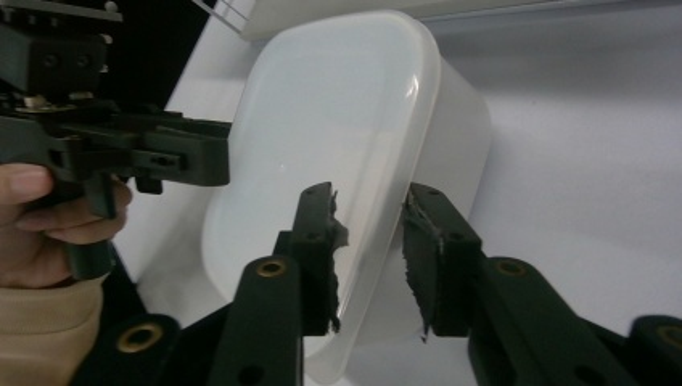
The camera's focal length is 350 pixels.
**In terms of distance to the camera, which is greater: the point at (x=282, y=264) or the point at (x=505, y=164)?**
point at (x=505, y=164)

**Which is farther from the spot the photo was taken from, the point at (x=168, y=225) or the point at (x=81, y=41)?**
point at (x=168, y=225)

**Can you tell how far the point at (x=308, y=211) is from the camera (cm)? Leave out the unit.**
8.3

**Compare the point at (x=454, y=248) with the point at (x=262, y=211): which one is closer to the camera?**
point at (x=454, y=248)

